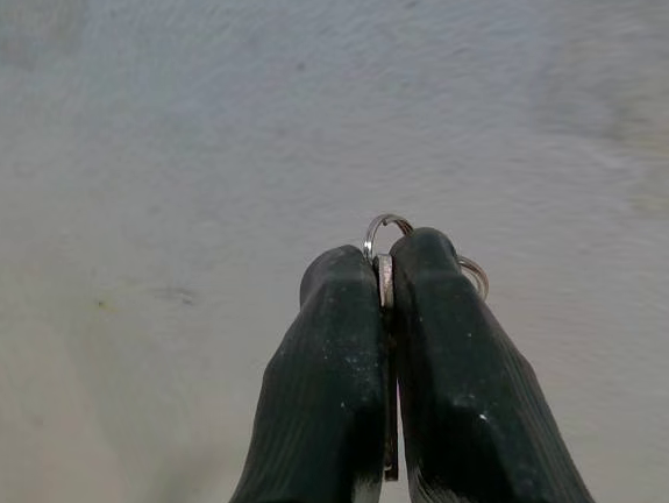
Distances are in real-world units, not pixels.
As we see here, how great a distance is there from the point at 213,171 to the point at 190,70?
1.93 inches

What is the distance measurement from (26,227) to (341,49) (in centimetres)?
24.3

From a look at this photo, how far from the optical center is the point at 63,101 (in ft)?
0.79

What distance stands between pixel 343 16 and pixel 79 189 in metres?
0.18

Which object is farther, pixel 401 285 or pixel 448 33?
pixel 448 33

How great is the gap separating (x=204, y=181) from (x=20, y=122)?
11.2 centimetres

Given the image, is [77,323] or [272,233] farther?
[77,323]

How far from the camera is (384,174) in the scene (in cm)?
20.7

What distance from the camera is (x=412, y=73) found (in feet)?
0.59

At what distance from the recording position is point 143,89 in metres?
0.22

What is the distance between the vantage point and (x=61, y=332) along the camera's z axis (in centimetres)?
35.9

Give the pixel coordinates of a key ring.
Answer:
(382,226)

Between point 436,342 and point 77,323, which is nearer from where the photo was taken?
point 436,342

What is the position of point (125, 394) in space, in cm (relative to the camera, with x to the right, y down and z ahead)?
(-16.7, 11.4, 37.9)

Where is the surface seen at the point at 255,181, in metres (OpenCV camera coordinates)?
(-0.039, -0.035, 0.231)

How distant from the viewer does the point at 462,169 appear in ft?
0.64

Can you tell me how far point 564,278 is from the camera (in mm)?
205

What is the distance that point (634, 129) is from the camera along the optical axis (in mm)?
167
